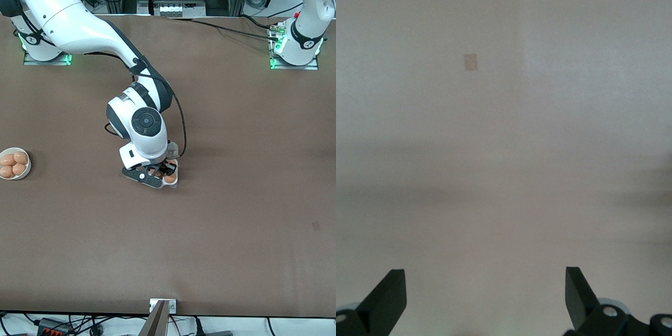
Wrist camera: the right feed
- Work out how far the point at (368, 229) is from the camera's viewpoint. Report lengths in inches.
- 23.1 inches
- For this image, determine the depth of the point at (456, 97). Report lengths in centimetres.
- 52.8 centimetres
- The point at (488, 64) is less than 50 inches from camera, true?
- yes
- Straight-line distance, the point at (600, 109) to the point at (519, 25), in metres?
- 0.222 metres
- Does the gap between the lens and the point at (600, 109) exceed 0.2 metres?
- yes
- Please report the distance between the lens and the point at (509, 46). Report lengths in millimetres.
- 509 millimetres
